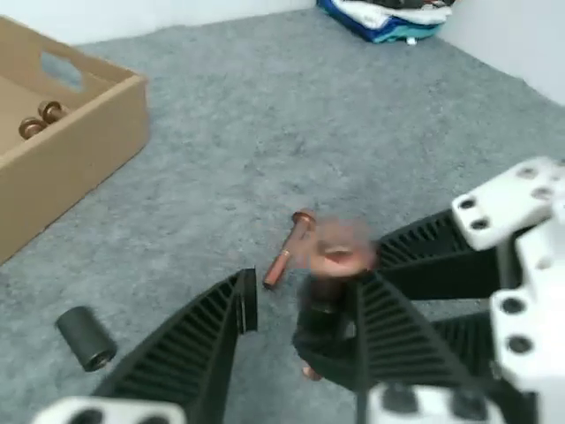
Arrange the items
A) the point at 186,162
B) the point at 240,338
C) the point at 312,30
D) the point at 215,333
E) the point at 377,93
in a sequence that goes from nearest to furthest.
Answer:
1. the point at 215,333
2. the point at 240,338
3. the point at 186,162
4. the point at 377,93
5. the point at 312,30

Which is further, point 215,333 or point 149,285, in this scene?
point 149,285

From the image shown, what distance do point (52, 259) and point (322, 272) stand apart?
8.67 inches

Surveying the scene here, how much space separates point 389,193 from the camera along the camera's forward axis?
0.37 m

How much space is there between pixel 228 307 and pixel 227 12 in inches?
21.32

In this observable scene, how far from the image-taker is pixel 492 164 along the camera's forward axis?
0.43 meters

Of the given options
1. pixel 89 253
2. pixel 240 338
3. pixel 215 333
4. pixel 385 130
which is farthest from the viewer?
pixel 385 130

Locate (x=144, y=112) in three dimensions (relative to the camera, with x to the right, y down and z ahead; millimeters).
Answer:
(-112, -81, 327)

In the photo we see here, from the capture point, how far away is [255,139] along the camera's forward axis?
390 millimetres

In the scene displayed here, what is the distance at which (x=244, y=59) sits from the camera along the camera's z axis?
49.1 cm

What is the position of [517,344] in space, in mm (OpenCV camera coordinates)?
(54, 30, 91)

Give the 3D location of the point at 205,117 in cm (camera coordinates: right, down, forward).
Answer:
(-7.5, -9.5, 39.9)

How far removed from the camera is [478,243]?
0.12 metres

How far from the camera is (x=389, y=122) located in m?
0.46

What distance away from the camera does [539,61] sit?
1.876ft

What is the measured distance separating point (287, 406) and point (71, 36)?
0.44 metres

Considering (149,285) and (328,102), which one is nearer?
(149,285)

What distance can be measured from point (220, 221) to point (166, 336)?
0.22 metres

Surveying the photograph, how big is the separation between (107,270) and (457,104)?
1.497ft

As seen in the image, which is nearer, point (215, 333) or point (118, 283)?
point (215, 333)

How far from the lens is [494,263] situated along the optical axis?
12.0 centimetres

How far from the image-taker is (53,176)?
26.5cm

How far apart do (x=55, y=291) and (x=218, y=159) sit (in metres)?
0.17
